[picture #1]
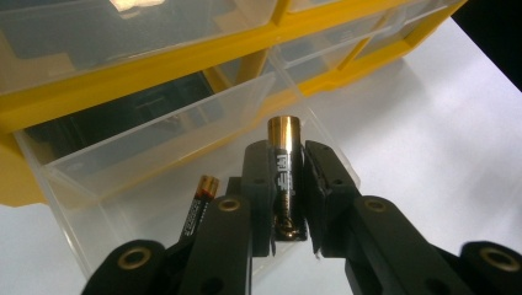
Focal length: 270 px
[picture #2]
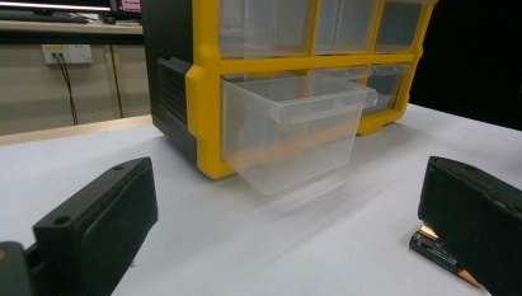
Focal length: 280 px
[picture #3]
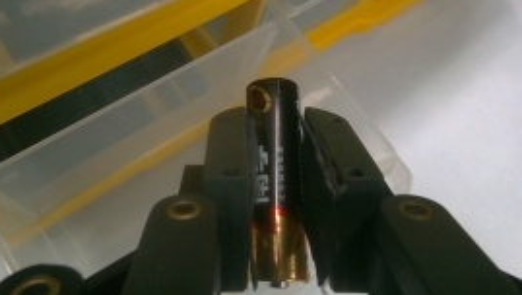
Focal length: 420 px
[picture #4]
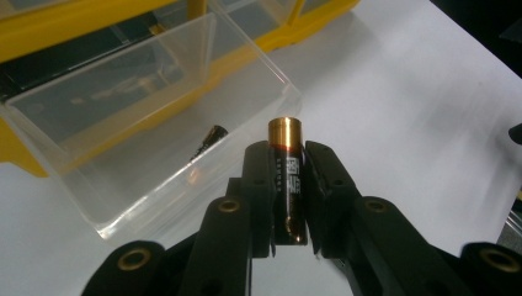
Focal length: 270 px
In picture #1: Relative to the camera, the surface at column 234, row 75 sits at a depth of 0.195 m.
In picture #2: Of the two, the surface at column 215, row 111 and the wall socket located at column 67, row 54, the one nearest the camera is the surface at column 215, row 111.
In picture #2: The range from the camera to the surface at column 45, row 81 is 1.440 m.
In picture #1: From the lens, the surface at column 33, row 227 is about 0.173 m away.
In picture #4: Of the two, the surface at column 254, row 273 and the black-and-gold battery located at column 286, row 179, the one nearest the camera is the black-and-gold battery located at column 286, row 179.
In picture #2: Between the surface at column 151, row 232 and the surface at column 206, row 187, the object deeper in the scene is the surface at column 206, row 187.
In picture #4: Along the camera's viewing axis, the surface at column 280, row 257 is 0.215 m out.
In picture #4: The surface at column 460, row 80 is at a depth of 0.370 m.
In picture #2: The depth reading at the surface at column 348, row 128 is 0.260 m.
